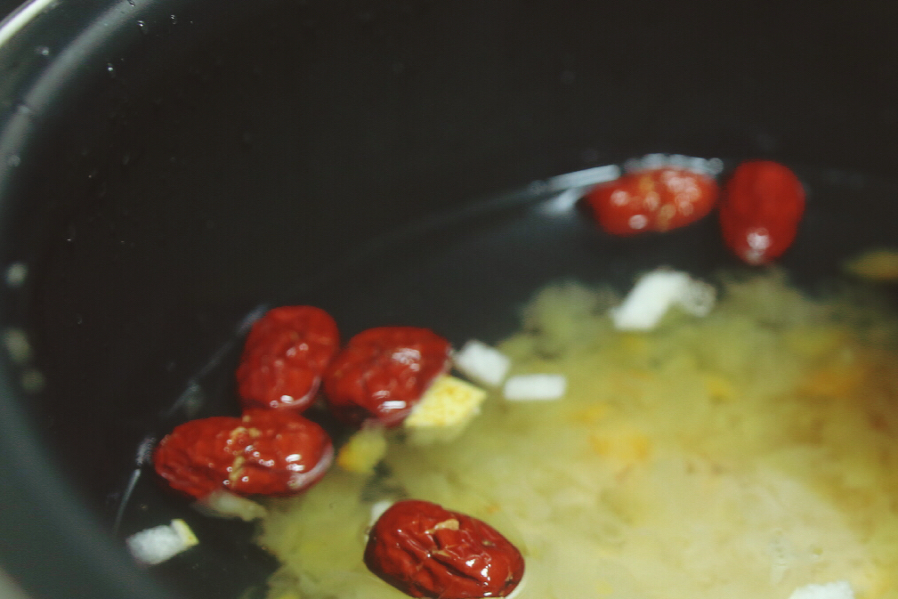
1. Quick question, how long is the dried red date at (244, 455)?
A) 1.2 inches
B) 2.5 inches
A) 1.2 inches
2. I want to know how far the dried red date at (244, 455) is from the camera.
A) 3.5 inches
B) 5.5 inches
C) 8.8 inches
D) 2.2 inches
C) 8.8 inches
